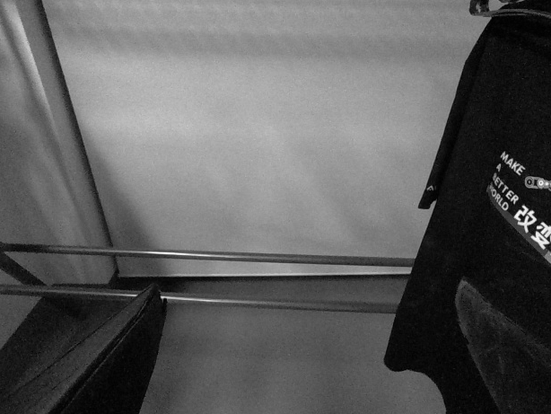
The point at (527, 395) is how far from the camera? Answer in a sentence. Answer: Measured from the camera, the point at (527, 395) is 7.7 cm away.
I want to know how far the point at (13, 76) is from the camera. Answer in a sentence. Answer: In camera coordinates, the point at (13, 76) has a depth of 120.0 cm.
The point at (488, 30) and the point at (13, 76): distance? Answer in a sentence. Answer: The segment joining the point at (488, 30) and the point at (13, 76) has a length of 139.3 cm.
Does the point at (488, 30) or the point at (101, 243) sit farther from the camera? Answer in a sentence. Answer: Measured from the camera, the farther of the point at (488, 30) and the point at (101, 243) is the point at (101, 243).
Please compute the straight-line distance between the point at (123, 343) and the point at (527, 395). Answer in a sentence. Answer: Measured point to point, the point at (123, 343) and the point at (527, 395) are 8.8 cm apart.
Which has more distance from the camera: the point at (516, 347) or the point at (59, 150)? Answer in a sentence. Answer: Of the point at (59, 150) and the point at (516, 347), the more remote from the camera is the point at (59, 150).
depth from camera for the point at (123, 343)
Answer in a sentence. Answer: The point at (123, 343) appears at a camera distance of 7.8 cm.
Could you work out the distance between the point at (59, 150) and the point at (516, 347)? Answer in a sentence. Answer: The Euclidean distance from the point at (59, 150) to the point at (516, 347) measures 154.5 cm.
